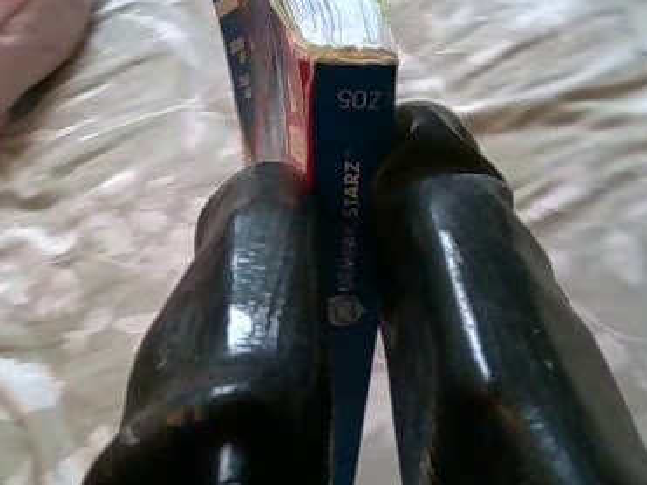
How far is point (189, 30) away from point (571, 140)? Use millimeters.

318

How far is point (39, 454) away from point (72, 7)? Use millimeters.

362

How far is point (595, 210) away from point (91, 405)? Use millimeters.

317

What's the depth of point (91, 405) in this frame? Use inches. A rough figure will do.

16

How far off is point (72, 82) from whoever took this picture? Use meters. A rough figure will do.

0.57

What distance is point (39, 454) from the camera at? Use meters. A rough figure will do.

0.40

